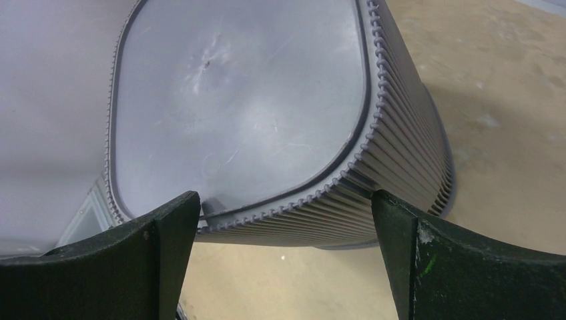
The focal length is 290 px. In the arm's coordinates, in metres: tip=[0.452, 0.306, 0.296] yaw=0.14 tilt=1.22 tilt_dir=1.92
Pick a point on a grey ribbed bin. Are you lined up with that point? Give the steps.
Grey ribbed bin: at (288, 86)
Spot straight below the gripper: (285, 194)
Offset right in the picture ~ 0.012 m
Offset up in the picture ~ 0.051 m
Picture right, in the arm's axes = (cos(yaw), sin(yaw)) = (cos(0.14), sin(0.14)) = (0.990, 0.140)
Picture up, in the arm's axes = (-sin(yaw), cos(yaw)) = (-0.140, 0.990)
Move = offset right * picture right + offset up * picture up = 0.012 * (0.990, 0.140) + 0.051 * (-0.140, 0.990) = (0.005, 0.052) m
New position = tip + move = (0.452, 0.306) + (0.005, 0.052) = (0.457, 0.358) m
Length of the move = sqrt(0.005**2 + 0.052**2) = 0.052 m
Lined up (within 0.02 m)? 0.052 >= 0.02, so no
